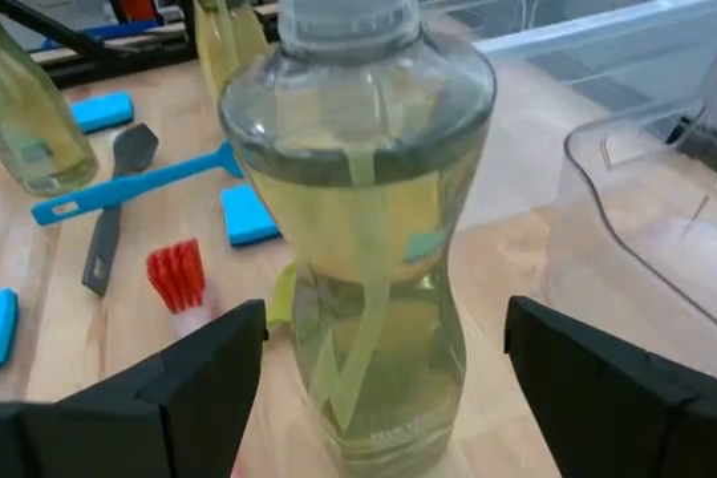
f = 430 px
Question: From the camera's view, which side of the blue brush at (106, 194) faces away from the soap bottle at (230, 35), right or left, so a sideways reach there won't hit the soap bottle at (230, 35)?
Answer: Left

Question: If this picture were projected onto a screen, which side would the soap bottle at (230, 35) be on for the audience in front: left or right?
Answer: Left

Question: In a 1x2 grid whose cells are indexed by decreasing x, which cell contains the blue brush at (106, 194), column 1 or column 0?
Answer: Column 1

